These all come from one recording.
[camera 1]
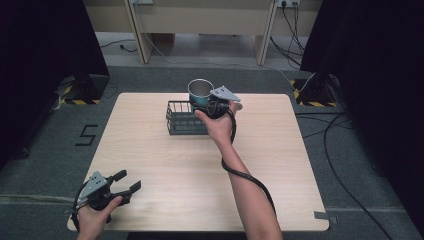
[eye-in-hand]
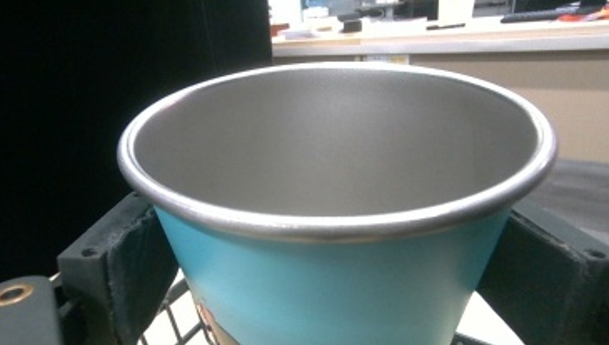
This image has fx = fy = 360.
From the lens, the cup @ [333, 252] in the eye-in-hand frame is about 0.050 m away.
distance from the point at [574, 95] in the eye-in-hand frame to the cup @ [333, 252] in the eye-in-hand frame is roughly 1.501 m
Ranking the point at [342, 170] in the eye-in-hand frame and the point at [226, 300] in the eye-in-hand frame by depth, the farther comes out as the point at [342, 170] in the eye-in-hand frame.
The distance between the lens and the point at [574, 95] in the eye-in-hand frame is 1.236 m.
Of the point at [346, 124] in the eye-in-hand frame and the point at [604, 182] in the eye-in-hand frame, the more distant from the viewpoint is the point at [604, 182] in the eye-in-hand frame.
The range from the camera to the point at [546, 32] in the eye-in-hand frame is 1.237 m.
